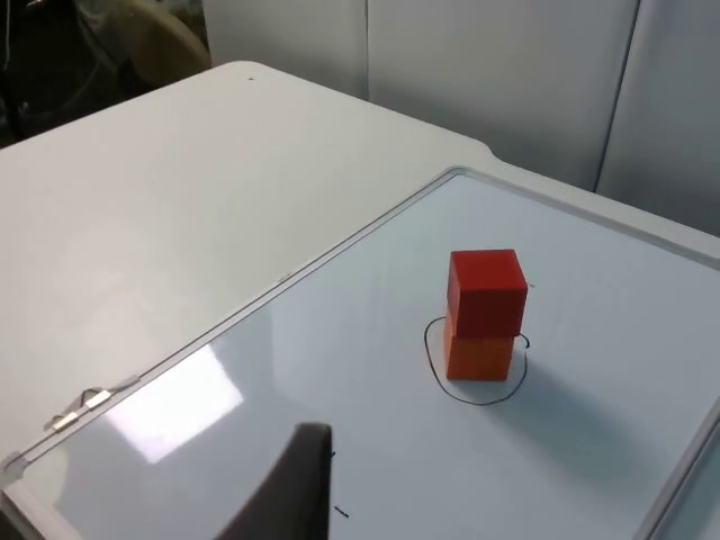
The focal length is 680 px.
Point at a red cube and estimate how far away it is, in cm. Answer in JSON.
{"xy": [486, 284], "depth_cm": 50.0}
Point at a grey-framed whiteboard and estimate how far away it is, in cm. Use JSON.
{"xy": [574, 458], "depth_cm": 50.3}
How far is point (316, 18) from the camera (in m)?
1.060
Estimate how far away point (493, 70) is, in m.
0.895
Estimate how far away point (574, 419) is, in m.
0.531
